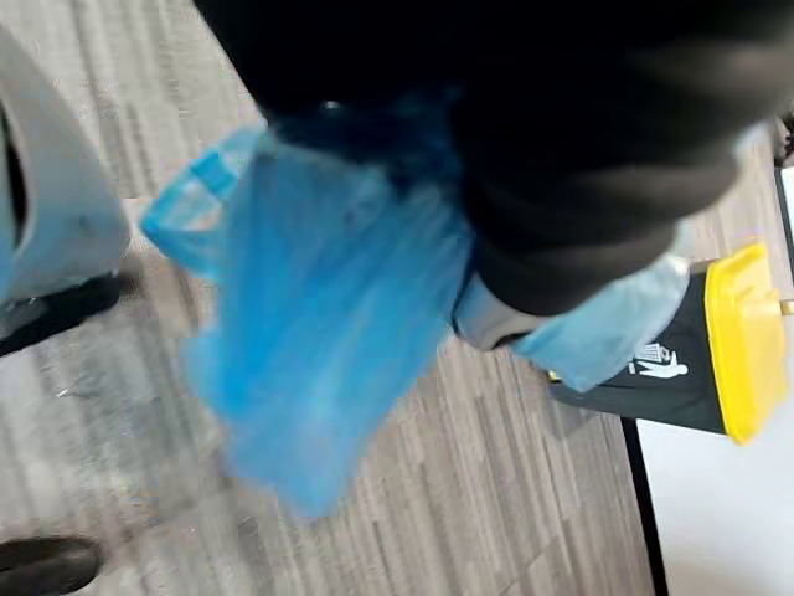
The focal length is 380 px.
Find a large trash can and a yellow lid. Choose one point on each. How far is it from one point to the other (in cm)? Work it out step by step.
Large trash can: pixel (710, 375), depth ~ 66.5 cm
Yellow lid: pixel (742, 301), depth ~ 68.2 cm
Difference in the image plane ~ 14.9 cm
Depth difference = 68.2 - 66.5 = 1.7 cm
Total distance = sqrt(difference in the image plane**2 + depth difference**2) = sqrt(14.9**2 + 1.7**2) = 15.0 cm
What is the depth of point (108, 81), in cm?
50.6
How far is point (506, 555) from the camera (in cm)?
90.2
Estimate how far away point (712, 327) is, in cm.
64.3
